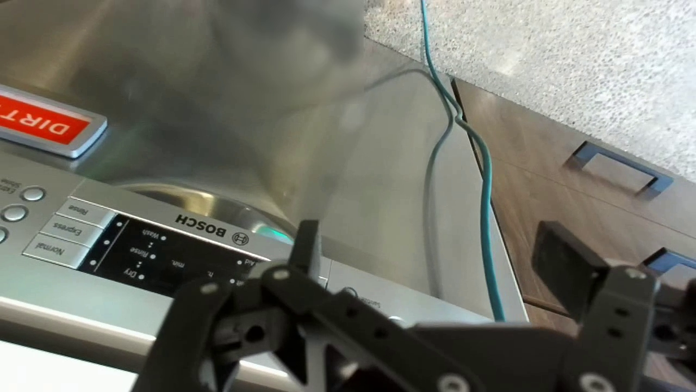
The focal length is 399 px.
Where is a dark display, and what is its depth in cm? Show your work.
Pixel: (162, 255)
Edges: (159, 294), (177, 233)
Apparent span = sqrt((177 - 159)^2 + (294 - 233)^2) = 64 px
True span: about 4.3 cm
Depth = focal length * true span / apparent span = 399 * 4.3 / 64 = 26.8 cm
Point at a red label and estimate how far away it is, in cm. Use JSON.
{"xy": [40, 124], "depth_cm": 30.4}
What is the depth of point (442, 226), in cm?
43.5
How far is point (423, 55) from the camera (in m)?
0.90
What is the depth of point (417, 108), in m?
0.66
